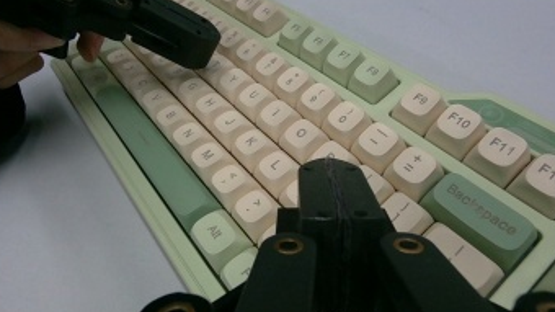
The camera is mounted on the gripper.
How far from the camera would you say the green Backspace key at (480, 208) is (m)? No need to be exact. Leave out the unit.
0.12

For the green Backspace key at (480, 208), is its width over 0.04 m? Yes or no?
No

